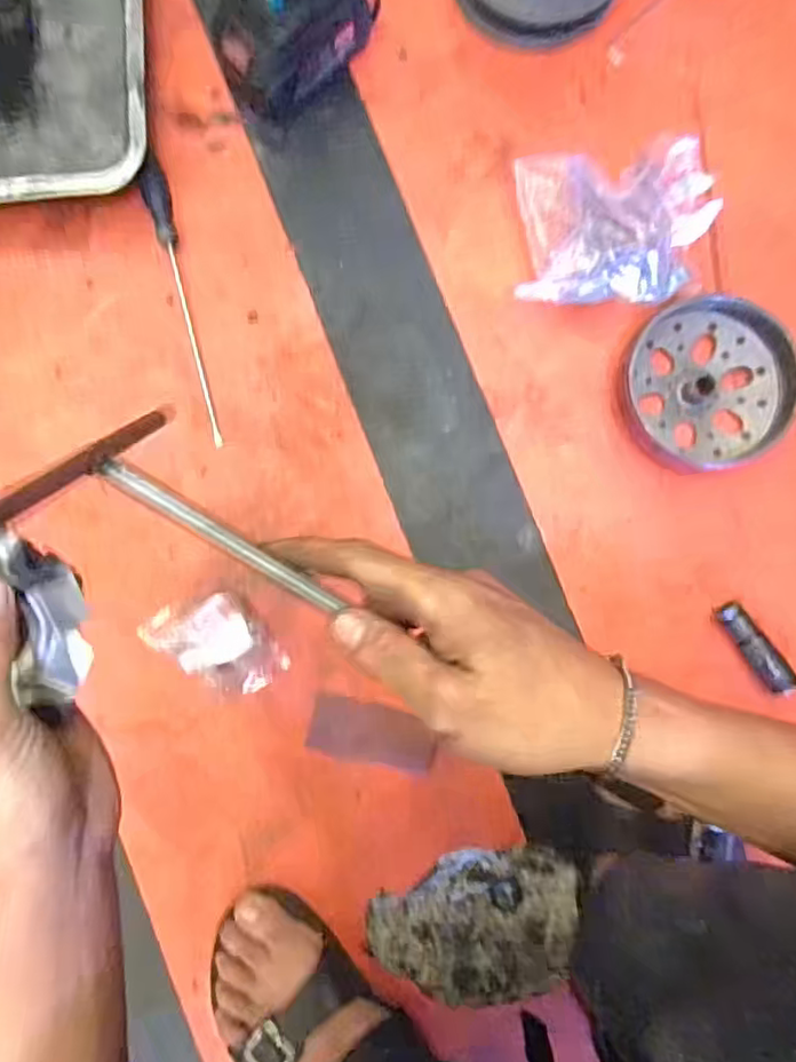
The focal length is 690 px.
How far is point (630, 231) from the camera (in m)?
0.49
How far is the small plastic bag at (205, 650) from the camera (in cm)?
53.8
